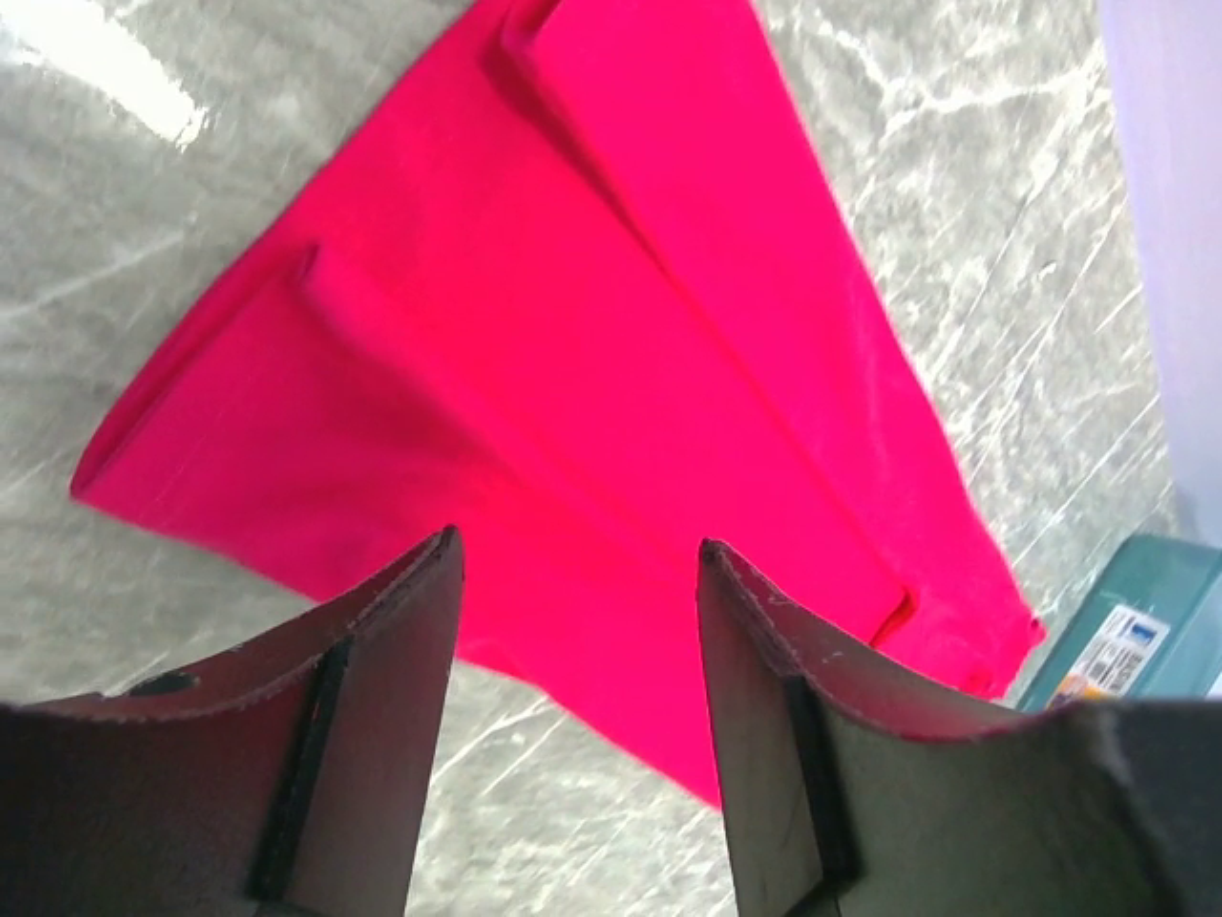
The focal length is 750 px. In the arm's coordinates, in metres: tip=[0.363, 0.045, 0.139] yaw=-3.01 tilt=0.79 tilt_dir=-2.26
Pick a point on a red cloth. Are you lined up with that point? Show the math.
Red cloth: at (566, 316)
Going straight down, the gripper lands at: (368, 405)
Offset right in the image ≈ 0.074 m
Offset up in the image ≈ 0.021 m
Image right, in the arm's axes = (cos(yaw), sin(yaw)) = (cos(-3.01), sin(-3.01)) = (-0.991, -0.131)
Image up, in the arm's axes = (-sin(yaw), cos(yaw)) = (0.131, -0.991)
Move = offset right * image right + offset up * image up = 0.074 * (-0.991, -0.131) + 0.021 * (0.131, -0.991) = (-0.071, -0.031) m
New position = tip + move = (0.363, 0.045) + (-0.071, -0.031) = (0.292, 0.014) m
Length of the move = sqrt((-0.071)^2 + (-0.031)^2) = 0.077 m
Lined up (within 0.02 m)? 0.077 >= 0.02, so no
